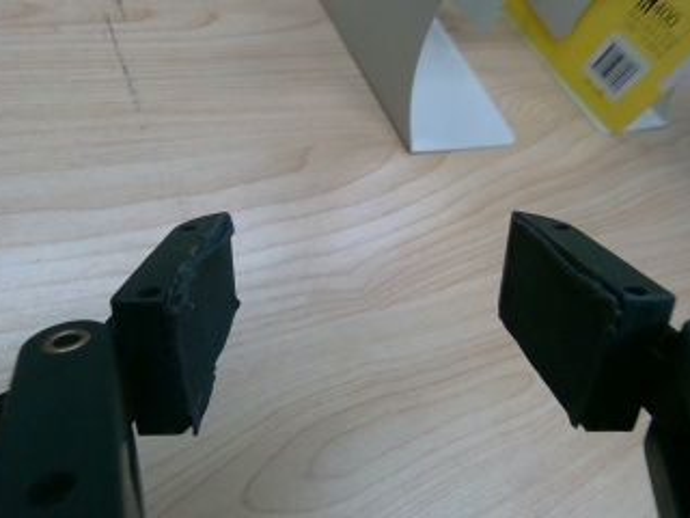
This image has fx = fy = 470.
**Question:** Camera distance of the spot at pixel column 70, row 333?
A. 14.2 cm
B. 7.3 cm
**Answer:** B

**Question:** From where the camera sits, does the spot at pixel column 330, row 37 lie nearer than the spot at pixel column 186, row 80?
A. Yes
B. No
**Answer:** B

**Question:** how far is the spot at pixel column 393, row 96 from the spot at pixel column 533, row 67 in real life
A. 8.1 cm
B. 15.8 cm
C. 2.1 cm
D. 4.1 cm
**Answer:** B

**Question:** Between the spot at pixel column 393, row 96 and the spot at pixel column 533, row 67, which is further from where the shot was taken?
A. the spot at pixel column 533, row 67
B. the spot at pixel column 393, row 96
**Answer:** A

**Question:** Estimate the distance that separates the spot at pixel column 186, row 80 and the spot at pixel column 330, row 37.
A. 6.7 cm
B. 9.9 cm
**Answer:** B

**Question:** camera to the spot at pixel column 341, row 324 distance pls
A. 12.0 cm
B. 17.9 cm
C. 5.4 cm
D. 8.1 cm
**Answer:** B

**Question:** Could you estimate how far the spot at pixel column 395, row 419 is from the camera?
A. 9.3 cm
B. 16.7 cm
**Answer:** B

